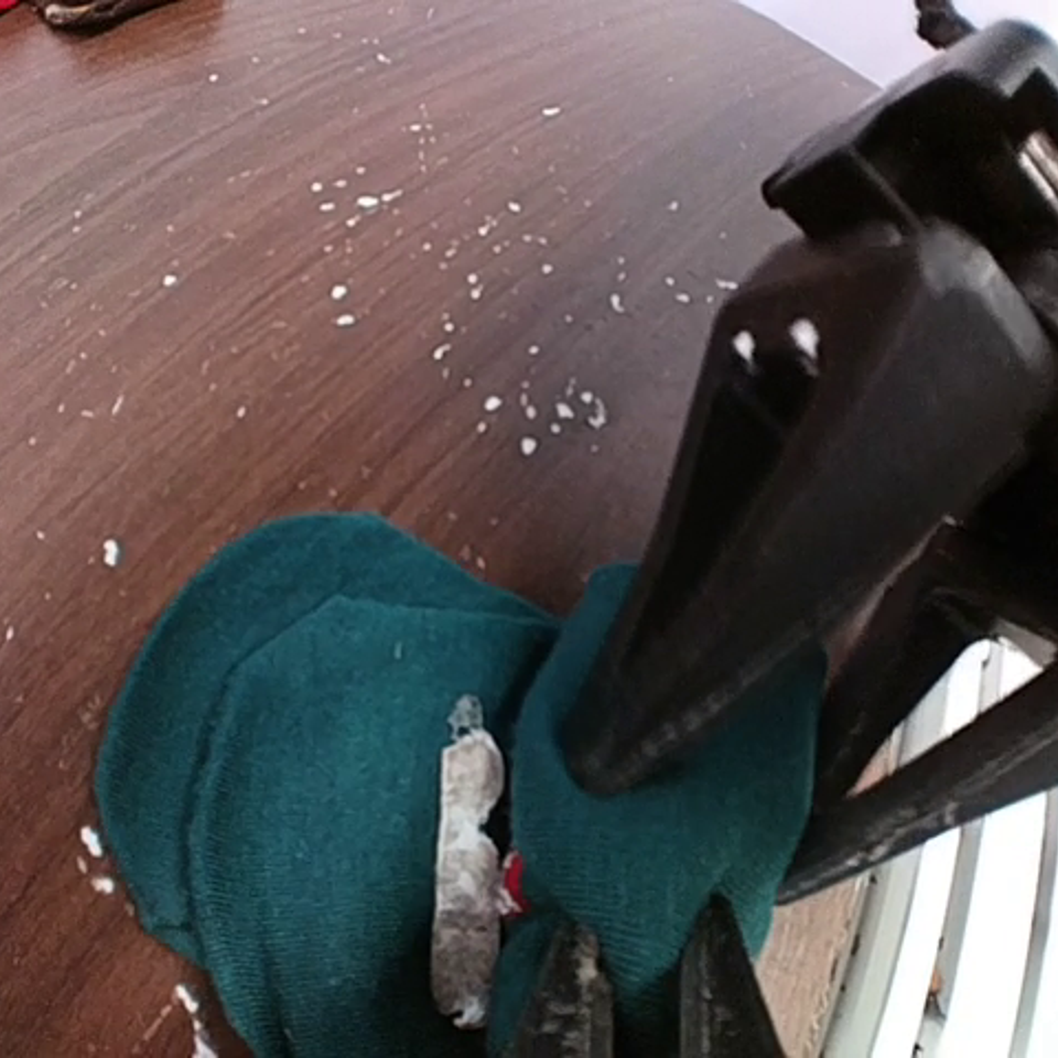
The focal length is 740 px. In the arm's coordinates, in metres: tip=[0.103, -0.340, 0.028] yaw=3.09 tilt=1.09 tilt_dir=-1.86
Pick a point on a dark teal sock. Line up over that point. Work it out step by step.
Dark teal sock: at (292, 752)
Going straight down, the gripper lands at: (646, 929)
Error right in the picture ≈ -0.051 m
Error up in the picture ≈ 0.021 m
Picture right, in the arm's axes = (cos(yaw), sin(yaw)) = (cos(3.09), sin(3.09)) = (-0.999, 0.052)
Picture up, in the arm's axes = (-sin(yaw), cos(yaw)) = (-0.052, -0.999)
Move = error right * picture right + error up * picture up = -0.051 * (-0.999, 0.052) + 0.021 * (-0.052, -0.999) = (0.050, -0.024) m
New position = tip + move = (0.103, -0.340) + (0.050, -0.024) = (0.153, -0.364) m
Distance to move = sqrt(0.050^2 + (-0.024)^2) = 0.055 m
Already lined up (within 0.02 m)? 0.055 >= 0.02, so no
